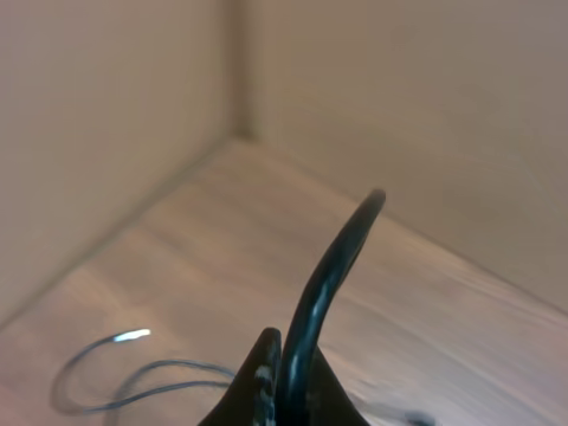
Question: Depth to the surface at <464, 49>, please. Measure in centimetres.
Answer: 42.5 centimetres.

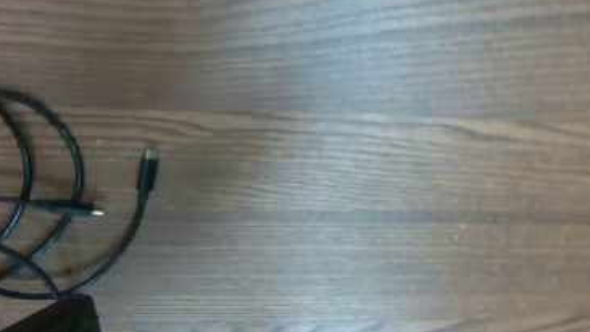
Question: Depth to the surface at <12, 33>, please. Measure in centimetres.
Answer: 35.4 centimetres.

